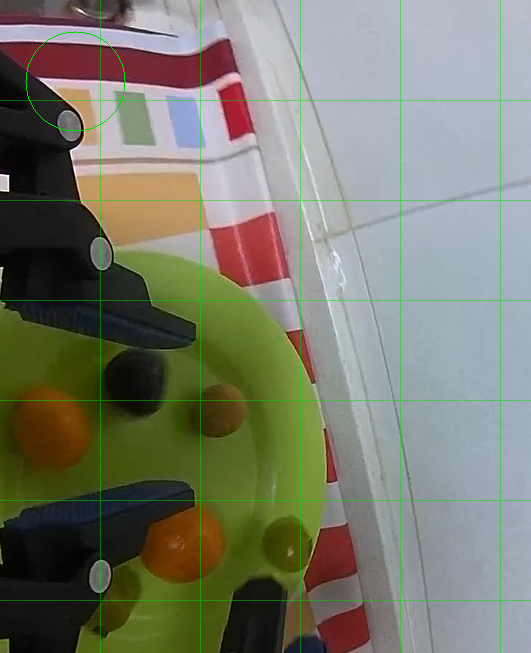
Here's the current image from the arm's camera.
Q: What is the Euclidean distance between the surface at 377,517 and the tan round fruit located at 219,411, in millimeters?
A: about 134 mm
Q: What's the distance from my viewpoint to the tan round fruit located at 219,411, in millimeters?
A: about 213 mm
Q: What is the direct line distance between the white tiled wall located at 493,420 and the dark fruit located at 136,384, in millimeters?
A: about 180 mm
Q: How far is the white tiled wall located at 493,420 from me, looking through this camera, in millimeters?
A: about 209 mm
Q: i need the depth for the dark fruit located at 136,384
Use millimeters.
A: about 180 mm
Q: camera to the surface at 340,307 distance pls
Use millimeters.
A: about 260 mm
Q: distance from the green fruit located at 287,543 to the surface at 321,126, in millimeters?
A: about 243 mm
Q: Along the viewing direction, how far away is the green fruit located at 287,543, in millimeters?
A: about 215 mm
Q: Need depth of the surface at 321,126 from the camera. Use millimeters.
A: about 250 mm
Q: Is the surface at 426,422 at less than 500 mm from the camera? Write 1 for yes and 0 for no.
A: 1
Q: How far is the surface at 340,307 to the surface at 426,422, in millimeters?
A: about 85 mm
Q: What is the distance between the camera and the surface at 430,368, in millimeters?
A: about 232 mm
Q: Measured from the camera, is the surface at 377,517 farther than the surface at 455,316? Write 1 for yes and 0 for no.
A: 1
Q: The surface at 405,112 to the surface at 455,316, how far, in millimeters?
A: about 115 mm
